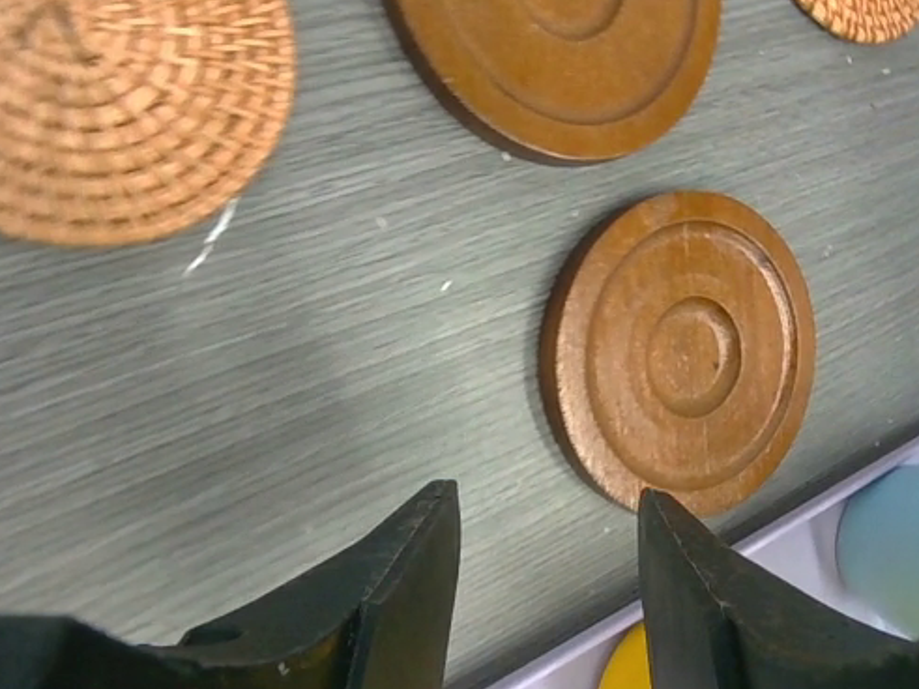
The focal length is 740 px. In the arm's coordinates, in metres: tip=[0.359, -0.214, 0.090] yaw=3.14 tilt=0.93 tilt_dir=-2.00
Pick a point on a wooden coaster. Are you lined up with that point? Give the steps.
Wooden coaster: pixel (678, 324)
Spot straight below the gripper: (427, 460)
Error right in the picture ≈ 0.085 m
Error up in the picture ≈ 0.041 m
Picture right, in the arm's axes = (cos(yaw), sin(yaw)) = (cos(3.14), sin(3.14)) = (-1.000, 0.002)
Picture up, in the arm's axes = (-sin(yaw), cos(yaw)) = (-0.002, -1.000)
Move = error right * picture right + error up * picture up = 0.085 * (-1.000, 0.002) + 0.041 * (-0.002, -1.000) = (-0.085, -0.041) m
Target = tip + move = (0.359, -0.214) + (-0.085, -0.041) = (0.274, -0.255) m
Length of the move = sqrt((-0.085)^2 + (-0.041)^2) = 0.094 m
Lined up (within 0.02 m)? 0.094 >= 0.02, so no
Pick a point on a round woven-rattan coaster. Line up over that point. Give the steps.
Round woven-rattan coaster: pixel (126, 90)
Spot straight below the gripper: (427, 460)
Error right in the picture ≈ -0.074 m
Error up in the picture ≈ 0.087 m
Picture right, in the arm's axes = (cos(yaw), sin(yaw)) = (cos(3.14), sin(3.14)) = (-1.000, 0.002)
Picture up, in the arm's axes = (-sin(yaw), cos(yaw)) = (-0.002, -1.000)
Move = error right * picture right + error up * picture up = -0.074 * (-1.000, 0.002) + 0.087 * (-0.002, -1.000) = (0.074, -0.087) m
Target = tip + move = (0.359, -0.214) + (0.074, -0.087) = (0.433, -0.301) m
Length of the move = sqrt(0.074^2 + (-0.087)^2) = 0.114 m
Already lined up (within 0.02 m)? 0.114 >= 0.02, so no
